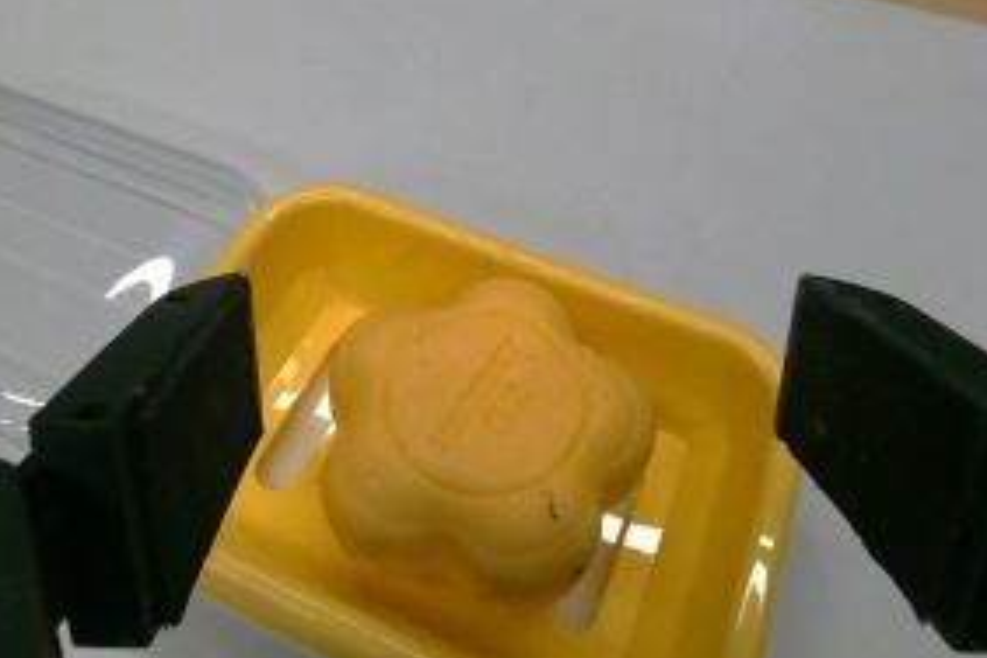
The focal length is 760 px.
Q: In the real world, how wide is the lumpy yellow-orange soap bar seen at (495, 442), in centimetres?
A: The lumpy yellow-orange soap bar seen at (495, 442): about 5.8 cm.
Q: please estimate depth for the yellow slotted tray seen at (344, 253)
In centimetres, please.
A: Depth: 18.9 cm.
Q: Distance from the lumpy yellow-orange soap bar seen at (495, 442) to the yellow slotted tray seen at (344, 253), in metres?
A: My estimate is 0.074 m.
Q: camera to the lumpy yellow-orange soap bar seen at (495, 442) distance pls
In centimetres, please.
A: It's about 13.4 cm away.
